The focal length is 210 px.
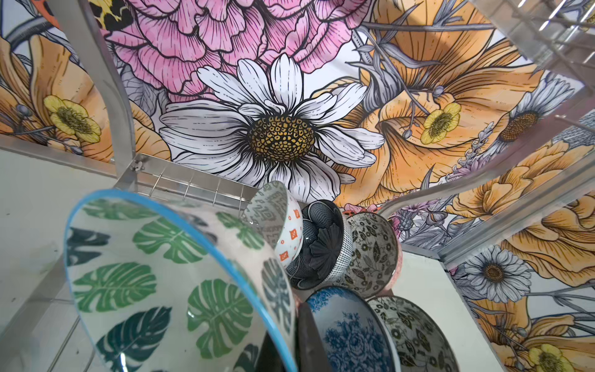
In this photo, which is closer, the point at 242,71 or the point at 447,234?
the point at 242,71

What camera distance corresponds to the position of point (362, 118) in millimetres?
316

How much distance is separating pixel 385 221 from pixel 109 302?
28.2 centimetres

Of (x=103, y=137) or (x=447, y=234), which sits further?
(x=447, y=234)

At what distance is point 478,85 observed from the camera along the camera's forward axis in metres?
0.30

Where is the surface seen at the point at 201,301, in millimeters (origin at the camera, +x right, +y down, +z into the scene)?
(-57, 62, 133)

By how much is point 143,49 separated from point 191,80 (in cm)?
5.4

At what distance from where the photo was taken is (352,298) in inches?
8.12

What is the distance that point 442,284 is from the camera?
19.09 inches

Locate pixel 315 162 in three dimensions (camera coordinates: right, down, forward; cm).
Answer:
(4.2, -5.5, 36.4)

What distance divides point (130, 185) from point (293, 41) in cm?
26.1

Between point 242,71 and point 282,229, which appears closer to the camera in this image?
point 282,229

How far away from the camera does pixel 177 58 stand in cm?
24.9

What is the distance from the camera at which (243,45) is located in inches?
9.68

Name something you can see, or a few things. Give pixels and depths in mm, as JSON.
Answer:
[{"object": "green leaf-print bowl", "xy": [160, 283], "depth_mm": 126}]

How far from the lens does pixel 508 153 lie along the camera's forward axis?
213mm

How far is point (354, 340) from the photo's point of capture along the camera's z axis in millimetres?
222
